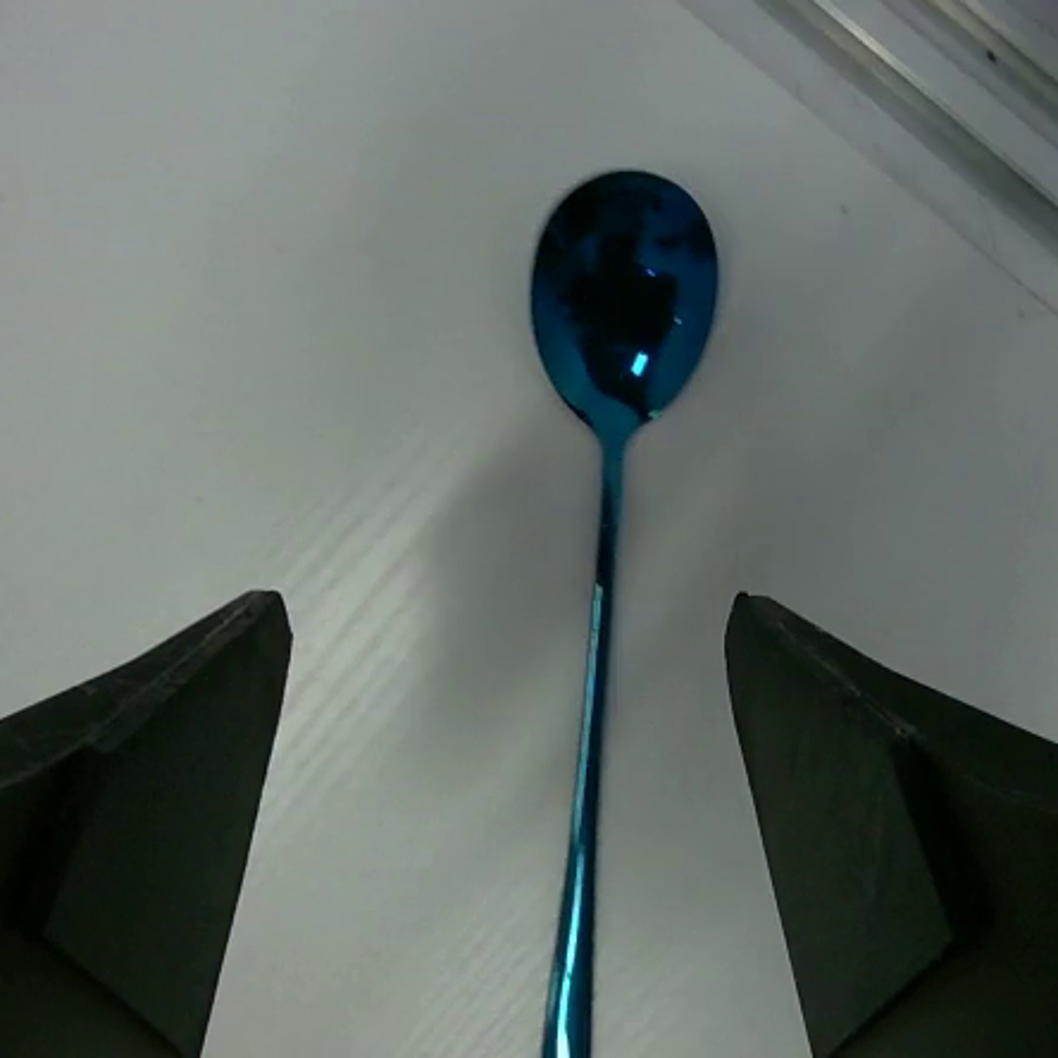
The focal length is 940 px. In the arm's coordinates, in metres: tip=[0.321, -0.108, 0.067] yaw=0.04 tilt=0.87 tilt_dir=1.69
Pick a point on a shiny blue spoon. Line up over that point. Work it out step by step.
Shiny blue spoon: at (623, 277)
Where the gripper would land: (535, 575)
Gap right in the image ≈ 0.021 m
Gap up in the image ≈ 0.068 m
Image right, in the arm's axes = (cos(yaw), sin(yaw)) = (cos(0.04), sin(0.04)) = (0.999, 0.040)
Image up, in the arm's axes = (-sin(yaw), cos(yaw)) = (-0.040, 0.999)
Move = gap right · image right + gap up · image up = 0.021 · (0.999, 0.040) + 0.068 · (-0.040, 0.999) = (0.018, 0.069) m
New position = tip + move = (0.321, -0.108) + (0.018, 0.069) = (0.339, -0.039) m
Length of the move = √(0.018² + 0.069²) = 0.071 m
Lined up before moving (within 0.02 m)? 0.071 ≥ 0.02, so no
